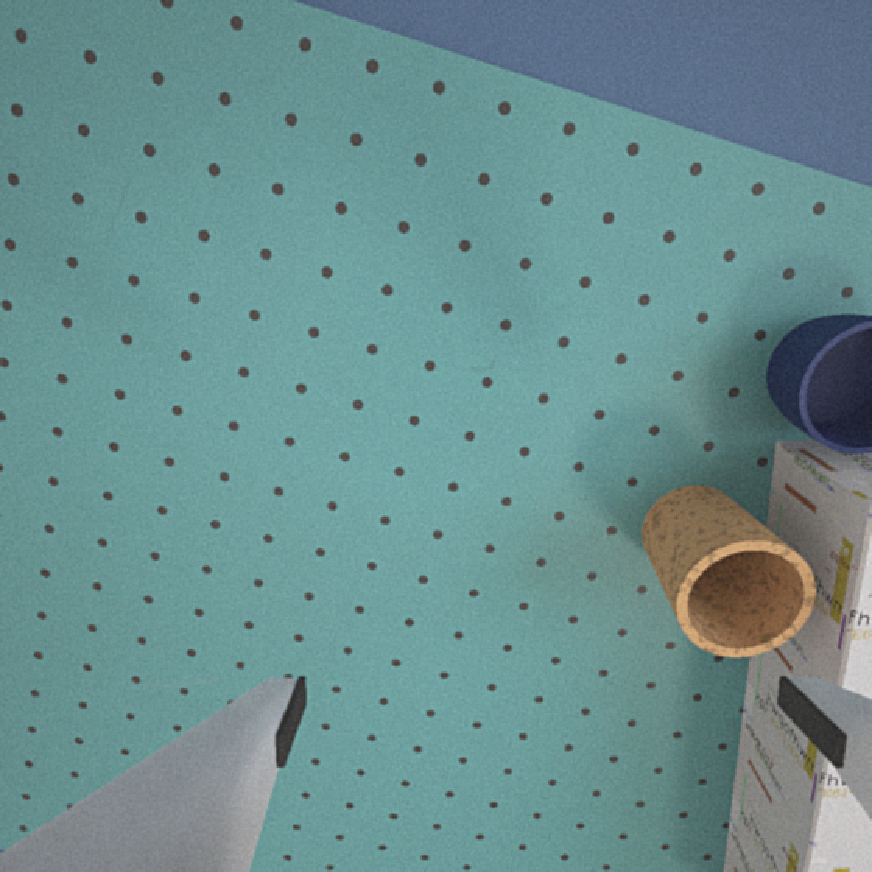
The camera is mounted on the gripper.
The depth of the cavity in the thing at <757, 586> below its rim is 3.4 cm.
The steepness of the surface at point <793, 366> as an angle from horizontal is 88°.
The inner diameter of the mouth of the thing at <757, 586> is 2.9 cm.
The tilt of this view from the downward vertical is 19°.
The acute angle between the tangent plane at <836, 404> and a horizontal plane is 0°.
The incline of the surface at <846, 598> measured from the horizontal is 88°.
